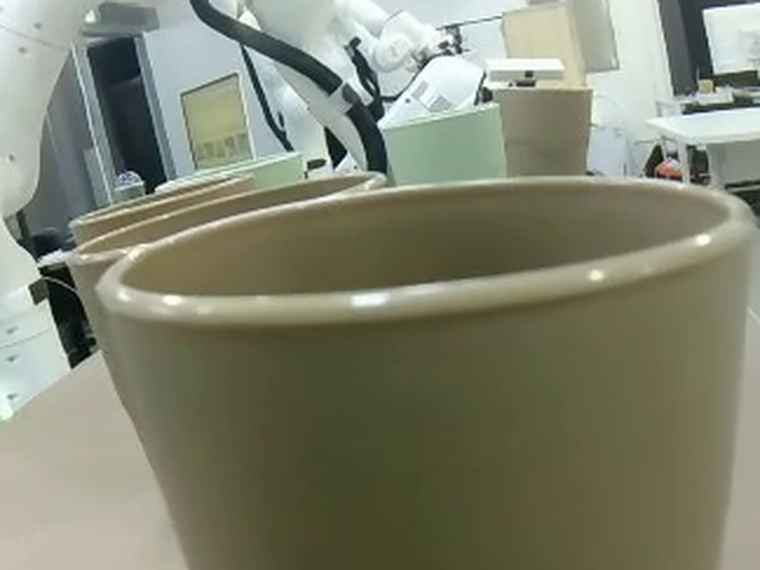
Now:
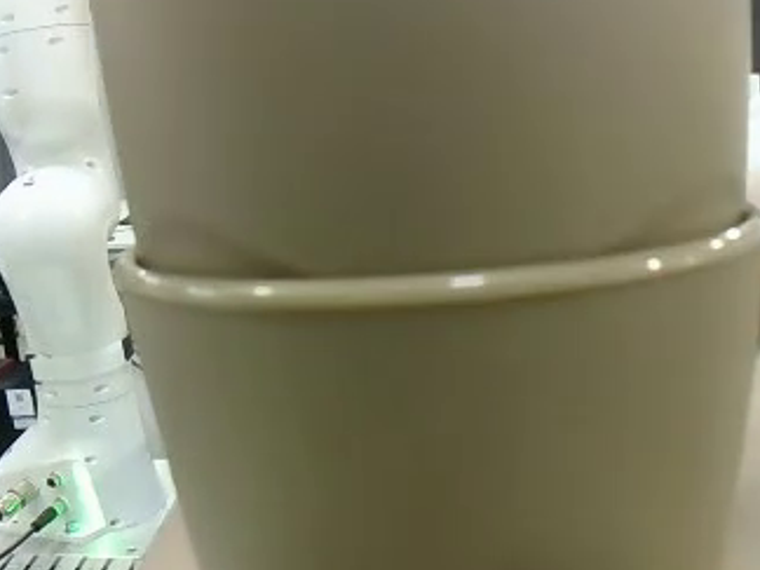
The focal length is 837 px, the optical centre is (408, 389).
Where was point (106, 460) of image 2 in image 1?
[26, 396]
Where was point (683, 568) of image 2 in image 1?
on the gripper
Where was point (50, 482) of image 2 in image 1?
out of view
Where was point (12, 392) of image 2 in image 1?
hidden
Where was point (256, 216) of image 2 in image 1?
moved
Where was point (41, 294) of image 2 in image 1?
out of view
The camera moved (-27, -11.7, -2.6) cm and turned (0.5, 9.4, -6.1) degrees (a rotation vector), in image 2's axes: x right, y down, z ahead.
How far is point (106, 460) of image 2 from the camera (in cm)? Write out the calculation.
Same point in image 1: (26, 396)
Lens distortion: too large to triangulate
Depth by eye ≈ 86.0 cm
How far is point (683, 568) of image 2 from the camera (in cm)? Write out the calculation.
Same point in image 1: it moves with the camera, so can't triangulate
Depth by eye ≈ 8.2 cm
